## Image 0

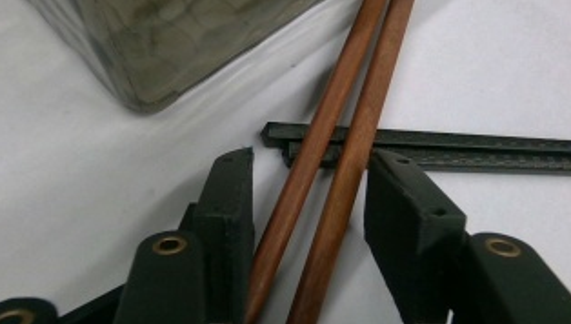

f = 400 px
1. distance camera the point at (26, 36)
13.0 cm from the camera.
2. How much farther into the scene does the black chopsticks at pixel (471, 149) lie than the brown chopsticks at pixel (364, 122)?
Close to 2.5 cm.
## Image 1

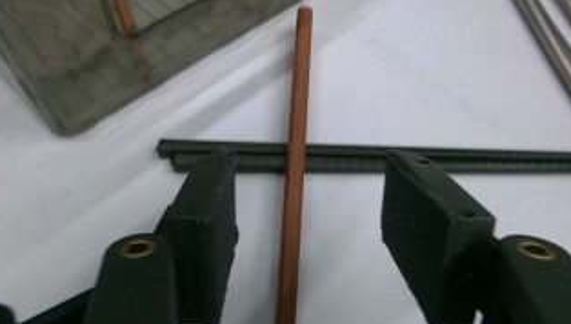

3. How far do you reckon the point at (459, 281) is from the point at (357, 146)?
I'd say 9.7 cm.
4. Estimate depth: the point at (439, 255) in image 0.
Maybe 7.1 cm.
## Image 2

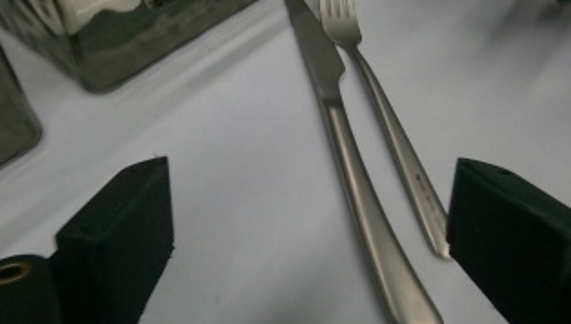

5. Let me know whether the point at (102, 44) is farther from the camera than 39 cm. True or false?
false
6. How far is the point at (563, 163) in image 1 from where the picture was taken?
The camera is 17.4 cm from the point at (563, 163) in image 1.
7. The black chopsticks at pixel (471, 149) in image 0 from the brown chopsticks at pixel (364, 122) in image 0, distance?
It comes to 4.7 cm.
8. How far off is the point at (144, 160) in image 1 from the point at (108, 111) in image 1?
Just about 2.7 cm.
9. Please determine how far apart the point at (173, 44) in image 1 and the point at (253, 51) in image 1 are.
roughly 4.4 cm
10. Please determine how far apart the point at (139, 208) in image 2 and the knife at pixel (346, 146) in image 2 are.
My estimate is 12.0 cm.
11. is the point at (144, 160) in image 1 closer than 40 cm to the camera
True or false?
true
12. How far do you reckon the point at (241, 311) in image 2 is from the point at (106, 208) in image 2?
About 8.1 cm, straight-line.
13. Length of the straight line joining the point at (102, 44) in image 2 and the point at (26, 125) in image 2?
That's roughly 4.5 cm.
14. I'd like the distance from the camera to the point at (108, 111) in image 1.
About 16.1 cm.
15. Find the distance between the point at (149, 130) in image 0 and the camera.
Approximately 12.2 cm.
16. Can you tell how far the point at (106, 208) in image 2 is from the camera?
7.2 cm, roughly.
